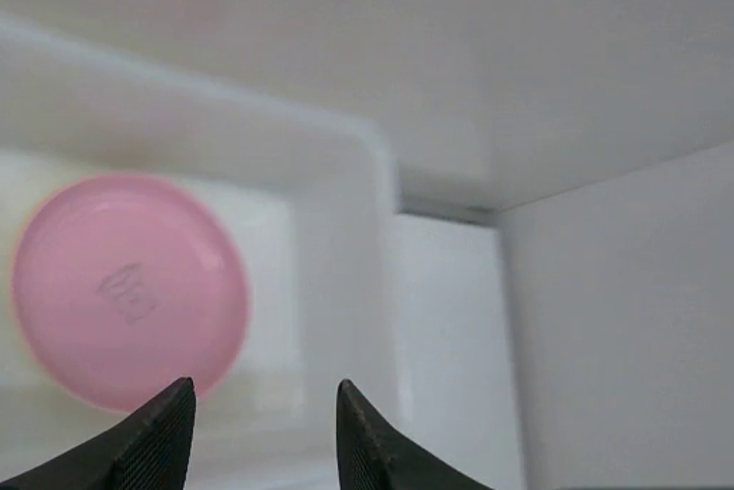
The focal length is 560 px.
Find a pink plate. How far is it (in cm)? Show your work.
Pixel: (130, 294)
Endpoints: (17, 316), (240, 263)
Size in the image = sqrt((240 - 17)^2 + (316 - 263)^2) = 229 px
Physical size: about 20.0 cm
Depth = focal length * physical size / size in the image = 560 * 20.0 / 229 = 48.9 cm
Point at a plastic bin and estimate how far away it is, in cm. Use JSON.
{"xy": [0, 109], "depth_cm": 39.1}
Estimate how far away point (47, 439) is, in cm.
43.7
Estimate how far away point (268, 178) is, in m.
0.57
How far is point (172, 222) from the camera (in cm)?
50.7
